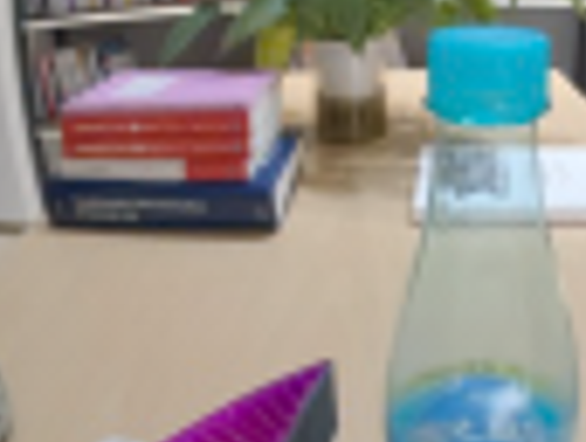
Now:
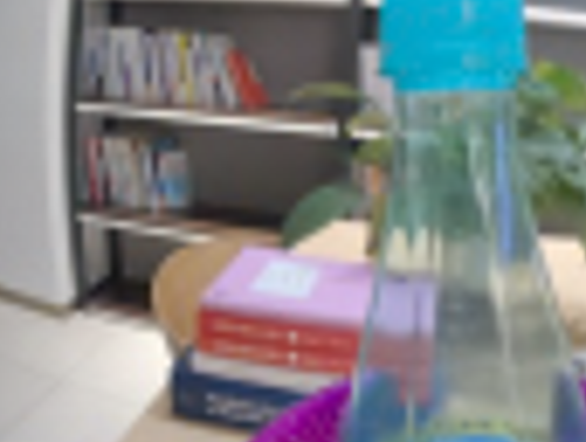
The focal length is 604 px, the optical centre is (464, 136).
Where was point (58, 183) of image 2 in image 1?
[15, 104]
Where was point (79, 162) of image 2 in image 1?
[33, 80]
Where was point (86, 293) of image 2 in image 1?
[54, 209]
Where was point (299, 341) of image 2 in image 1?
[141, 131]
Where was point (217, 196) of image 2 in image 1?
hidden
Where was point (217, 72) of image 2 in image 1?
out of view
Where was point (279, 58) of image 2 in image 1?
out of view
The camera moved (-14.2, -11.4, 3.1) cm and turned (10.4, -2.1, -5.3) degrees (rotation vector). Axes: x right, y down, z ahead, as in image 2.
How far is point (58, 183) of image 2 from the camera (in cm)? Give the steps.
Same point in image 1: (15, 104)
Lens distortion: too large to triangulate
Depth by eye: about 187.6 cm
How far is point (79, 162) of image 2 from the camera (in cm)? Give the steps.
Same point in image 1: (33, 80)
Lens distortion: too large to triangulate
Depth by eye: about 198.3 cm
